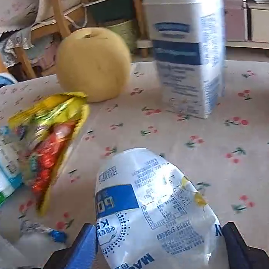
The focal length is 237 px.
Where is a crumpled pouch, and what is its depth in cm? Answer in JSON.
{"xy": [156, 221], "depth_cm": 11.7}
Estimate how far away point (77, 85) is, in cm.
20.9
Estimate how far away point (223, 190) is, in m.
0.144
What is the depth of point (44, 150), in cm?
14.4
